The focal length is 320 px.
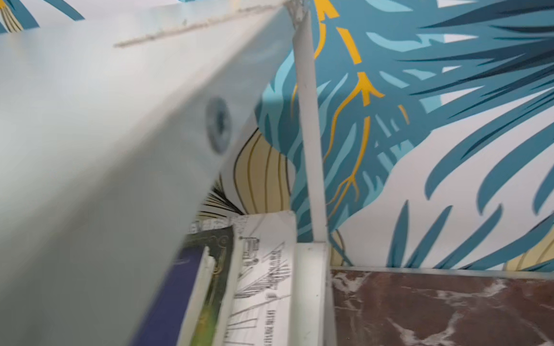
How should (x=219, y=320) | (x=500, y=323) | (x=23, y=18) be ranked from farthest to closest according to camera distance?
1. (x=23, y=18)
2. (x=500, y=323)
3. (x=219, y=320)

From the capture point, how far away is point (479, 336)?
0.357 metres

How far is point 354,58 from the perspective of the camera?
366 millimetres

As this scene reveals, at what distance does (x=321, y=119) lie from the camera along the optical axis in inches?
15.85

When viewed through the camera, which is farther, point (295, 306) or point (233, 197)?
point (233, 197)

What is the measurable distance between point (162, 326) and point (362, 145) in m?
0.309

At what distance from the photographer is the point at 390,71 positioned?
1.197 ft

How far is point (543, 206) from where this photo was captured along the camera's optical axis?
1.308 feet

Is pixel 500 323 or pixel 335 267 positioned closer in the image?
pixel 500 323

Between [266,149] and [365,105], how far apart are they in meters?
0.135

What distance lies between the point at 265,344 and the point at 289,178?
0.922 ft

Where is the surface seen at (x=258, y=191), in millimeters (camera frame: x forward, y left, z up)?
(467, 27, -27)

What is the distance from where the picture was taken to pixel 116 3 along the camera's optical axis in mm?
387

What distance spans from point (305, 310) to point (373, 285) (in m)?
0.267

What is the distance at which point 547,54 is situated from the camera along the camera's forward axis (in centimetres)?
33.0

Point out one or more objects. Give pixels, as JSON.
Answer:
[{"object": "dull screw", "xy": [219, 125]}]

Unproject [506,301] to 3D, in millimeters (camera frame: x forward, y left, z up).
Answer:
(388, -287, -150)

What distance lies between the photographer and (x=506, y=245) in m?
0.433
